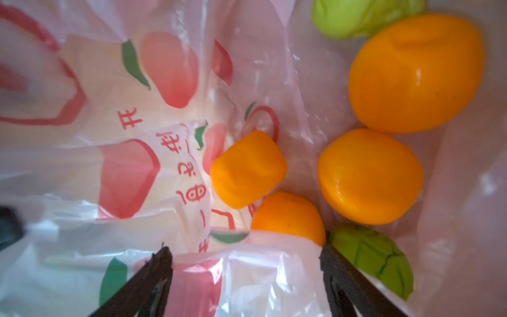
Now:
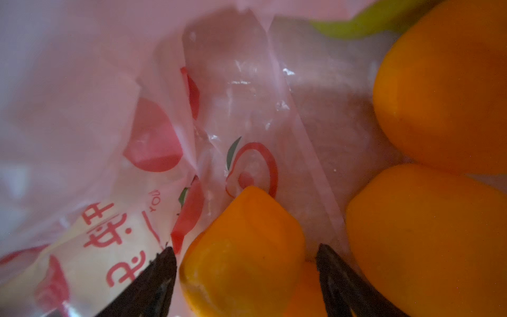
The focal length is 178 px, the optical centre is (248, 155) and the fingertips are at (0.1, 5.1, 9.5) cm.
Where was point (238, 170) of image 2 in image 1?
[252, 123]
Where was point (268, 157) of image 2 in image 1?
[274, 117]
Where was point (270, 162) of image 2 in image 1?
[275, 121]
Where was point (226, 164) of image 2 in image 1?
[244, 118]
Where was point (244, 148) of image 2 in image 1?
[257, 109]
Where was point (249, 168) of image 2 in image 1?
[260, 123]
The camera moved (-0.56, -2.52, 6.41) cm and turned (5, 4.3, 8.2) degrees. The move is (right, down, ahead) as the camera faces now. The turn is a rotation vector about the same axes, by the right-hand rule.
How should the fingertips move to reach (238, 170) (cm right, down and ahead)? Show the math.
Same point in image 1: (252, 123)
Lens distortion: small, but non-square pixels can throw off triangulation
Depth by eye ~ 14.6 cm
Right of the camera = (x - centre x) * depth / focal length = (238 - 248) * 14.6 / 178 = -0.8 cm
Down from the camera = (y - centre y) * depth / focal length = (170 - 155) * 14.6 / 178 = 1.2 cm
From the fingertips = (right, down, depth) - fingertips = (-0.8, 1.2, 14.6) - (0.1, 5.1, 9.5) = (-0.9, -3.9, 5.1) cm
Would the fingertips close on that exact spot? no
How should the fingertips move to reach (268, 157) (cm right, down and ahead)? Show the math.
Same point in image 1: (274, 117)
Lens distortion: small, but non-square pixels can throw off triangulation
Depth by eye ~ 13.8 cm
Right of the camera = (x - centre x) * depth / focal length = (268 - 248) * 13.8 / 178 = 1.6 cm
Down from the camera = (y - centre y) * depth / focal length = (157 - 155) * 13.8 / 178 = 0.2 cm
From the fingertips = (right, down, depth) - fingertips = (1.6, 0.2, 13.8) - (0.1, 5.1, 9.5) = (1.5, -4.9, 4.3) cm
Would the fingertips close on that exact spot? no
